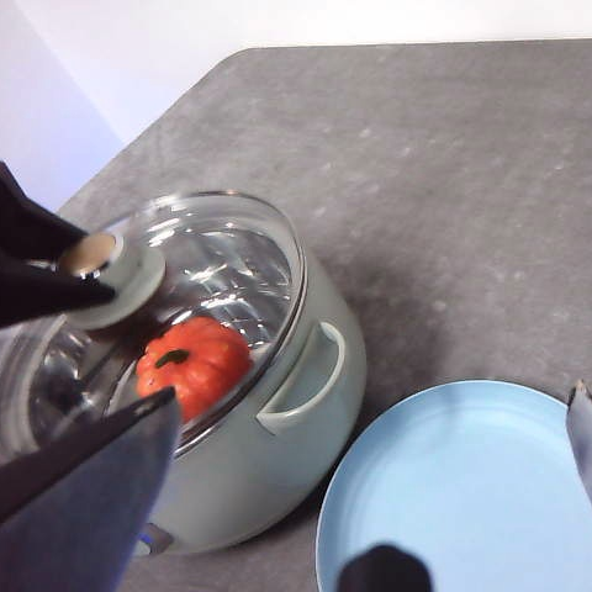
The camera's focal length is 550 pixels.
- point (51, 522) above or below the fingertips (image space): Below.
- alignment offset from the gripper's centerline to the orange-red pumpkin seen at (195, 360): Left: 12 cm and down: 11 cm.
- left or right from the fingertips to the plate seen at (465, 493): Right.
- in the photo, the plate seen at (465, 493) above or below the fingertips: Below.
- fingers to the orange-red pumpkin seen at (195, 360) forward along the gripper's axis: 23 cm.
